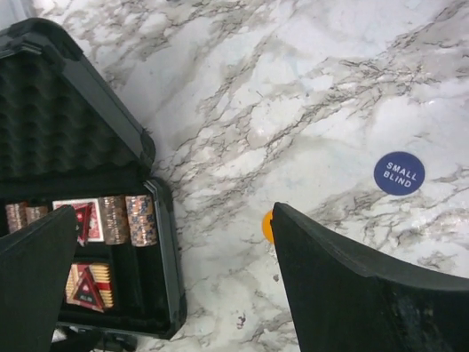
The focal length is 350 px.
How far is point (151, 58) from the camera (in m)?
0.484
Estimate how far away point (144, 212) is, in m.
0.464
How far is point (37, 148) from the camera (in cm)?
46.0
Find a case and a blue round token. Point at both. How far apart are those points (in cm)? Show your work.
Case: at (11, 108), depth ≈ 39.7 cm
Blue round token: at (399, 172), depth ≈ 37.3 cm
Gap in the image plane ≈ 43.7 cm
Depth gap = 39.7 - 37.3 = 2.4 cm
Distance = √(gap in the image plane² + depth gap²) = √(43.7² + 2.4²) = 43.8 cm
